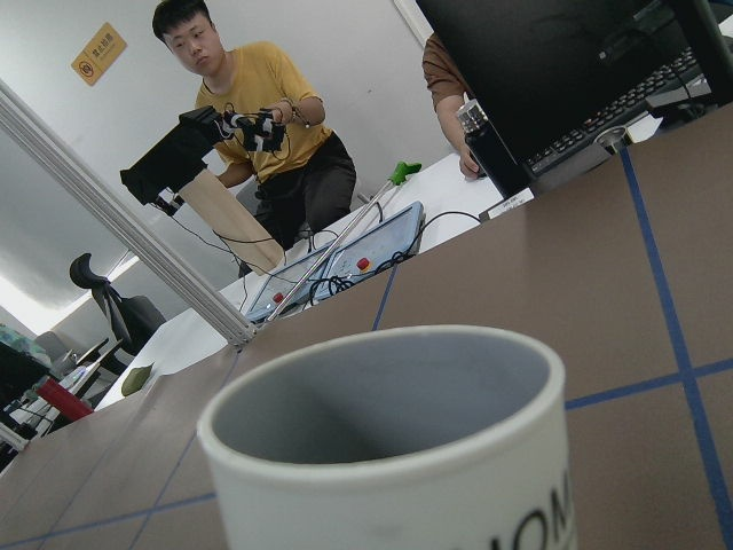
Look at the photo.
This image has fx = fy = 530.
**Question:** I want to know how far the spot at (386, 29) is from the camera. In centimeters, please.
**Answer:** 253.6

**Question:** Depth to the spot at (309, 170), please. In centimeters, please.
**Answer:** 205.5

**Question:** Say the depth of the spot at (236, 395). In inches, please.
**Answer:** 5.5

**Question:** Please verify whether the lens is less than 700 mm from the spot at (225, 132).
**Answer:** no

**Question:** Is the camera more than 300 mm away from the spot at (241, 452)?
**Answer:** no

